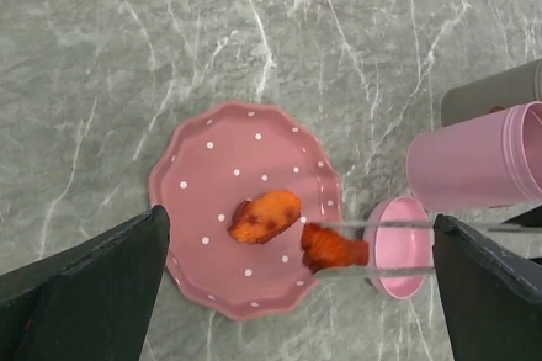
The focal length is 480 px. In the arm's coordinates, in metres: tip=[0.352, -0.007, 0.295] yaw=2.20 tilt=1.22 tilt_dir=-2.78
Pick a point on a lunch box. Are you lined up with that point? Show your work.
Lunch box: pixel (488, 157)
Going straight down, the gripper lands at: (100, 260)
Error right in the picture ≈ 0.344 m
Error up in the picture ≈ 0.116 m
Picture right, in the arm's axes = (cos(yaw), sin(yaw)) = (cos(2.20), sin(2.20)) = (-0.589, 0.808)
Picture up, in the arm's axes = (-sin(yaw), cos(yaw)) = (-0.808, -0.589)
Move = error right * picture right + error up * picture up = 0.344 * (-0.589, 0.808) + 0.116 * (-0.808, -0.589) = (-0.296, 0.210) m
Target = tip + move = (0.352, -0.007) + (-0.296, 0.210) = (0.056, 0.203) m
Length of the move = sqrt((-0.296)^2 + 0.210^2) = 0.363 m
Lined up (within 0.02 m)? 0.363 >= 0.02, so no
